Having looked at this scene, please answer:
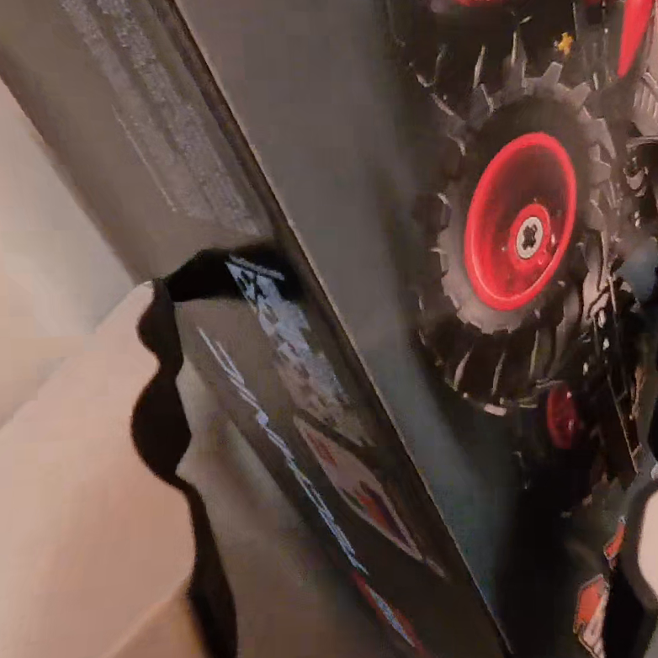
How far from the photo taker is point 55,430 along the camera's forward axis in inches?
3.81

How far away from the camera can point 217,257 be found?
0.112 m

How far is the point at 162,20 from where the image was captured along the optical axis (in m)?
0.076

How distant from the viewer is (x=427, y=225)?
0.095 meters

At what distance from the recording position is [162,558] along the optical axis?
7.6 cm
